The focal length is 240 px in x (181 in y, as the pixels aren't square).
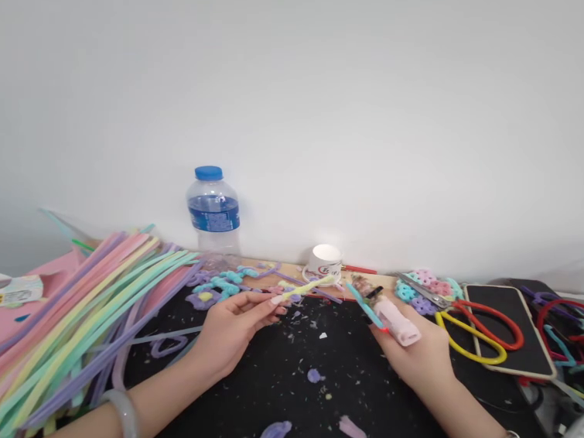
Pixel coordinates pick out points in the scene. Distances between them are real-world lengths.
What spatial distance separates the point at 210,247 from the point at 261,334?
189 mm

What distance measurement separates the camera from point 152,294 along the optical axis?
0.370 metres

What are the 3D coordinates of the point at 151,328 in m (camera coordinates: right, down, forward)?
(-0.180, 0.189, 0.330)

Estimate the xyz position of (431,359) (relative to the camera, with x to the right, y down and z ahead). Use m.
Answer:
(0.142, 0.190, 0.224)

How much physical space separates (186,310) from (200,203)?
0.203 metres

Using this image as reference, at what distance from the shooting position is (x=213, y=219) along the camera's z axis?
0.339 metres

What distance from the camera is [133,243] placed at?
41.3 centimetres

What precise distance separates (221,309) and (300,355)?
12.7 centimetres

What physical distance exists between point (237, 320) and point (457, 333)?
0.325m

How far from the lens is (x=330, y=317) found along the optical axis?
0.347 meters

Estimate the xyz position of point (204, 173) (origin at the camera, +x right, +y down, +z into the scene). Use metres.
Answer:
(-0.105, -0.072, 0.317)

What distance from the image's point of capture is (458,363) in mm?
290

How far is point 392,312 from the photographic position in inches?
8.99

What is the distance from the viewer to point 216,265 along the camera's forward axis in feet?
1.447

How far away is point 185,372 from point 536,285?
1.820 ft

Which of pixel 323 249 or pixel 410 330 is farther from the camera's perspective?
pixel 323 249

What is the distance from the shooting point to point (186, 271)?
1.376 ft

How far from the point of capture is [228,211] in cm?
35.5

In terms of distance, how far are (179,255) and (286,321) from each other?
0.233 m
